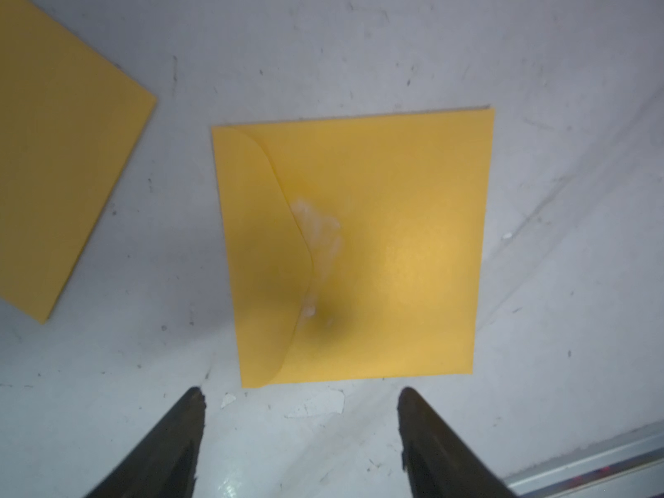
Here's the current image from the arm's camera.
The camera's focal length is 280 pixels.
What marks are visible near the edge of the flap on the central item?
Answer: There are whitish, smeared patches that look like residue or torn paper.
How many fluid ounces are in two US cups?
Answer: 16 fluid ounces
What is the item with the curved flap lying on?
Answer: A scuffed, pale grey surface
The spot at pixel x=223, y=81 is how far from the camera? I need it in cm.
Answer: 10.3 cm
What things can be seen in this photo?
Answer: Two yellow paper items, black gripper fingers, a pale surface
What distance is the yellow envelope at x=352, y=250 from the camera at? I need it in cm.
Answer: 12.3 cm
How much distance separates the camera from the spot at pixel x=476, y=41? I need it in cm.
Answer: 10.9 cm
